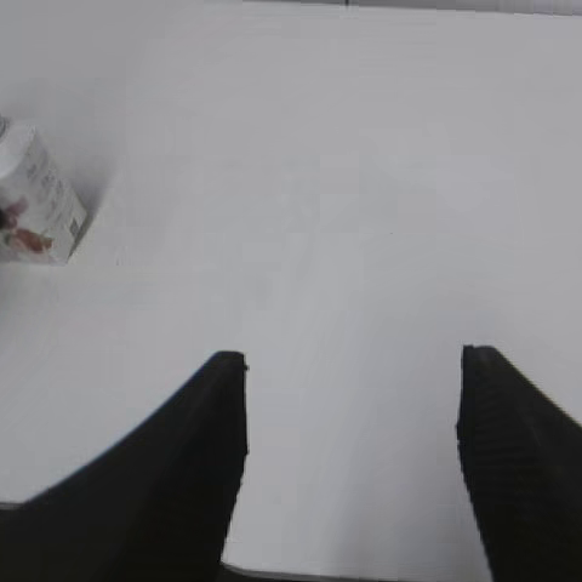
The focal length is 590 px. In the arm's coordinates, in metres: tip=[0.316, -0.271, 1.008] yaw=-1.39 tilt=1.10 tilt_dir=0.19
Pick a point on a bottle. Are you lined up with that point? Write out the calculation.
Bottle: pixel (26, 195)
Where the gripper would land, going straight down: below the picture
Offset right in the picture: about -0.216 m
Offset up in the picture: about 0.236 m
Picture right, in the arm's axes = (cos(yaw), sin(yaw)) = (cos(-1.39), sin(-1.39)) = (0.180, -0.984)
Picture up, in the arm's axes = (-sin(yaw), cos(yaw)) = (0.984, 0.180)
Move = offset right * picture right + offset up * picture up = -0.216 * (0.180, -0.984) + 0.236 * (0.984, 0.180) = (0.193, 0.255) m
Goal = tip + move = (0.316, -0.271) + (0.193, 0.255) = (0.509, -0.016) m
Length of the move = sqrt(0.193^2 + 0.255^2) = 0.320 m
Lined up (within 0.02 m)? 0.320 >= 0.02, so no
